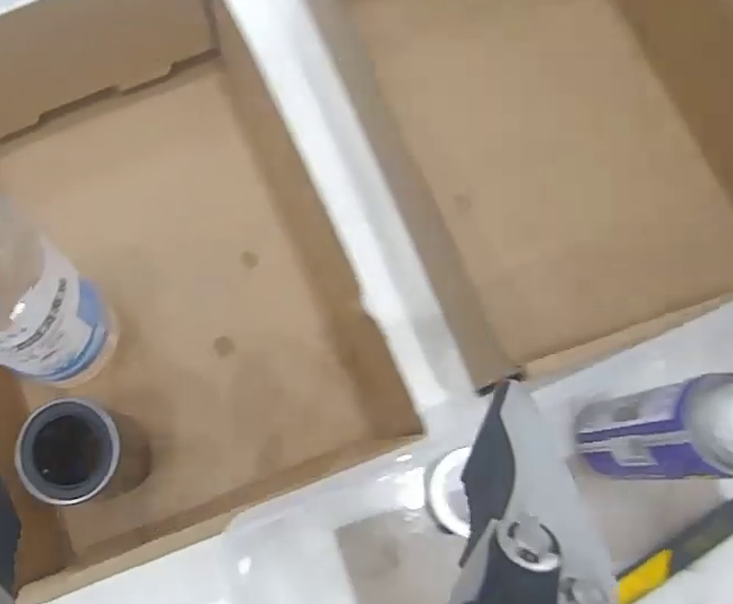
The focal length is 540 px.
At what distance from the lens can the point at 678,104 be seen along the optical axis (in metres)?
0.41

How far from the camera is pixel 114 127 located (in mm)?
351

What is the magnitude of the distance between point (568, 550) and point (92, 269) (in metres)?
0.31

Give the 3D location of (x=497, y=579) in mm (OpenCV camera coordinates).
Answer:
(19, 41, 84)

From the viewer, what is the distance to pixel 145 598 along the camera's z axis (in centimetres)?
27.2

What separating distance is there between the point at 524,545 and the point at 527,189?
31.9 centimetres

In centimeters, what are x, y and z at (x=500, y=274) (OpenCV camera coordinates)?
(7.9, -1.6, 36.2)

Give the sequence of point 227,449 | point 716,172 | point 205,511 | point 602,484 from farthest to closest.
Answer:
point 716,172
point 602,484
point 227,449
point 205,511

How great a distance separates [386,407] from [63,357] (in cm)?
17.2

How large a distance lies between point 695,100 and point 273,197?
0.897 ft

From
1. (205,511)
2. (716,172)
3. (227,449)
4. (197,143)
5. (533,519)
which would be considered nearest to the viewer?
(533,519)

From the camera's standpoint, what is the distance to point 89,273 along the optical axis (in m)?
0.32

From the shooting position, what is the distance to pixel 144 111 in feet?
1.17

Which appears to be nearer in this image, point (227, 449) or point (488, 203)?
point (227, 449)

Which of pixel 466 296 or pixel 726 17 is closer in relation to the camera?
pixel 466 296

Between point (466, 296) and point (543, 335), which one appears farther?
point (543, 335)

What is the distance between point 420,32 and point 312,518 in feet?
1.08

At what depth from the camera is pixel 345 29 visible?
328 millimetres

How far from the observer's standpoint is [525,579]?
84 mm

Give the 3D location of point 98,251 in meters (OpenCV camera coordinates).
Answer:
(-0.169, -0.035, 0.325)

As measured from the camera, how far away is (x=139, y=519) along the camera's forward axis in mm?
282

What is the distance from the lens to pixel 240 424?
1.012 ft

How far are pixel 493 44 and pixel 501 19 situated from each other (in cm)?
2.2
